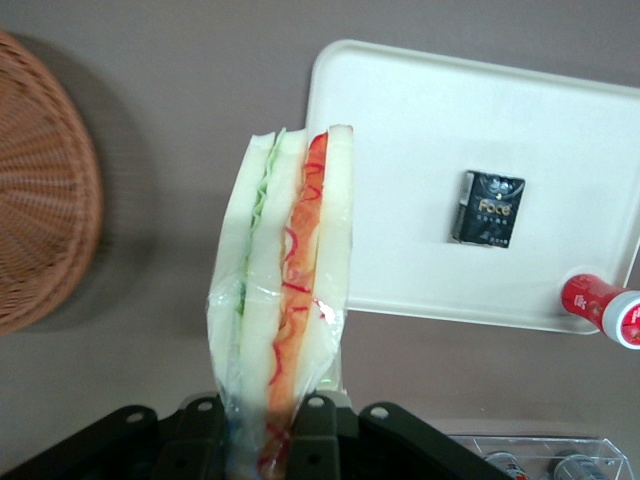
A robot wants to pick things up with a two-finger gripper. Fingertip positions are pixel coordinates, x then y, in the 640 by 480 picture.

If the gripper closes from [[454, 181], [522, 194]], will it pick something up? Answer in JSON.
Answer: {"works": true}

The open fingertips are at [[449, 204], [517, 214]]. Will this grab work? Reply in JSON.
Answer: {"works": true}

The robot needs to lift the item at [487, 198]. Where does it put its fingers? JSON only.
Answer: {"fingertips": [[480, 248], [492, 166]]}

